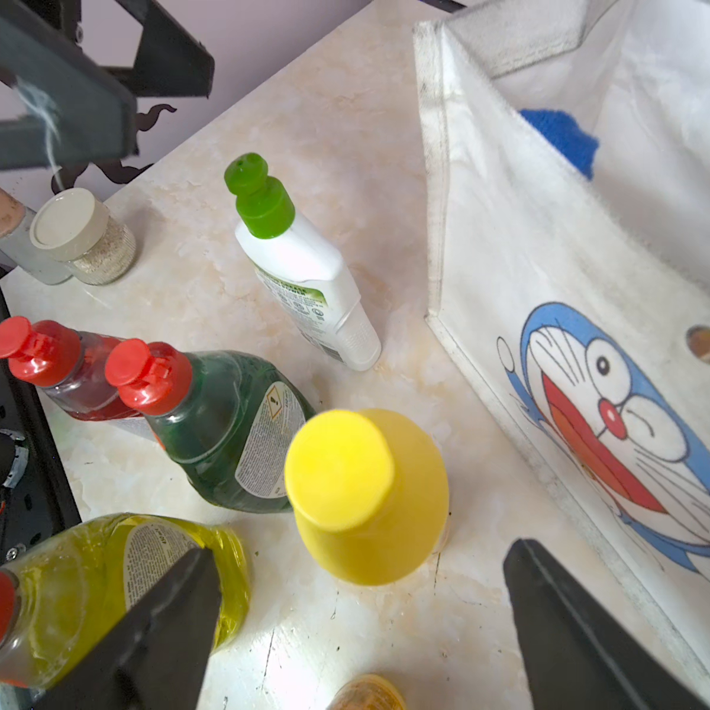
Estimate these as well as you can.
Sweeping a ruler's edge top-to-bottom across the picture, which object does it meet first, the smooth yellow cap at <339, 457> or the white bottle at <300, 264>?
The white bottle

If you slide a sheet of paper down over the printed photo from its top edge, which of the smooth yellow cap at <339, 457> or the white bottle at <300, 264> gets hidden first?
The white bottle

